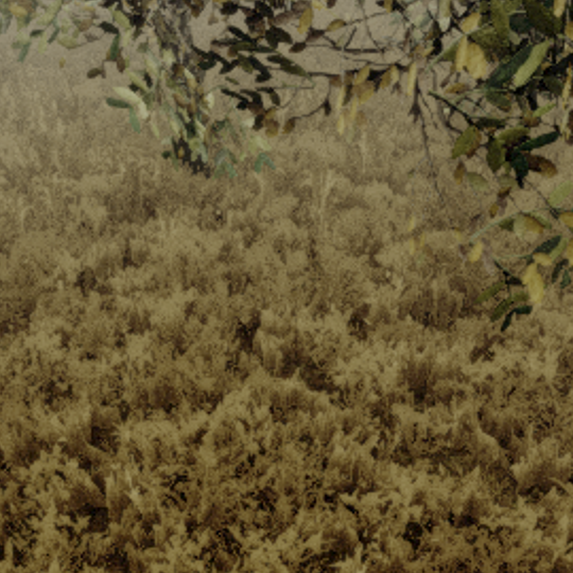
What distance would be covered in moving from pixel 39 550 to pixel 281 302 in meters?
3.36

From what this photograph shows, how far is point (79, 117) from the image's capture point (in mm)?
9477

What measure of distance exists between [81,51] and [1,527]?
38.9 ft

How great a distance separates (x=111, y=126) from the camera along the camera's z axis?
1031 centimetres

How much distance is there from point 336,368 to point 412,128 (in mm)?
5368

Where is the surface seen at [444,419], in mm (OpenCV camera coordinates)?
(1085, 972, 5082)

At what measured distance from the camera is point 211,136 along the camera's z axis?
4.74 m

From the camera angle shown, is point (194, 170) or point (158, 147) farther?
point (158, 147)

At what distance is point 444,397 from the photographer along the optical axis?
215 inches

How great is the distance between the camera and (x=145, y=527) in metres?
4.32

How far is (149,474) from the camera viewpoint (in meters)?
4.45

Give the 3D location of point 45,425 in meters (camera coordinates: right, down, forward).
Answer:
(-1.75, 1.00, 4.65)

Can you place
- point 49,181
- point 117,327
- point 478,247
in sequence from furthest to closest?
point 49,181 > point 117,327 > point 478,247

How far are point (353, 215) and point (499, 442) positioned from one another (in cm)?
273

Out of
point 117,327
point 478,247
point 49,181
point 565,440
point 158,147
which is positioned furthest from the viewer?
point 158,147

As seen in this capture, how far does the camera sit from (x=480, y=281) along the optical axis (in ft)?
22.1

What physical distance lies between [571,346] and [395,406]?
1416 mm

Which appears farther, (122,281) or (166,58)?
(122,281)

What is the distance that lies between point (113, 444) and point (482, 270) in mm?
3653

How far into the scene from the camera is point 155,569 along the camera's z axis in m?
3.56

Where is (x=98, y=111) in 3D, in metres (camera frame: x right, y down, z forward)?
(-3.06, -2.75, 11.21)

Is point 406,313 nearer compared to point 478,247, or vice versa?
point 478,247

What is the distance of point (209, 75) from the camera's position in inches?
457
